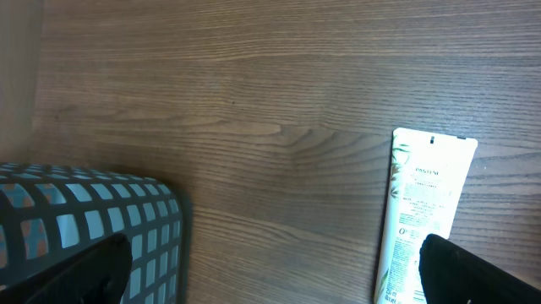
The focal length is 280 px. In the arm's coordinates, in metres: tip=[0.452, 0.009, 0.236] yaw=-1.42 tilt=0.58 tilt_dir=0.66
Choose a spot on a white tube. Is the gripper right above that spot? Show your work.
White tube: at (433, 155)
Where the gripper would land: (332, 190)
Gap right in the picture ≈ 0.103 m
Gap up in the picture ≈ 0.041 m
Picture right, in the arm's axes = (cos(yaw), sin(yaw)) = (cos(-1.42), sin(-1.42)) = (0.150, -0.989)
Picture up, in the arm's axes = (-sin(yaw), cos(yaw)) = (0.989, 0.150)
Move = gap right * picture right + gap up * picture up = 0.103 * (0.150, -0.989) + 0.041 * (0.989, 0.150) = (0.056, -0.096) m
New position = tip + move = (0.452, 0.009) + (0.056, -0.096) = (0.508, -0.087) m
Distance to move = sqrt(0.056^2 + (-0.096)^2) = 0.111 m
Lined up (within 0.02 m)? 0.111 >= 0.02, so no
